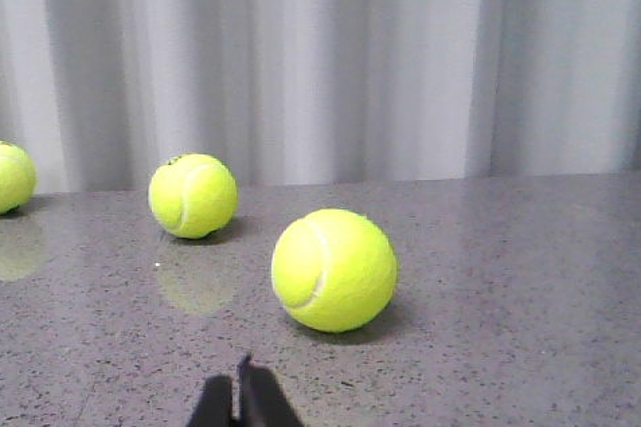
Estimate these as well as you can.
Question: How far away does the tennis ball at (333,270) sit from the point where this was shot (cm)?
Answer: Approximately 33 cm

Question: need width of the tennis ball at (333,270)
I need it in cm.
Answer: Approximately 7 cm

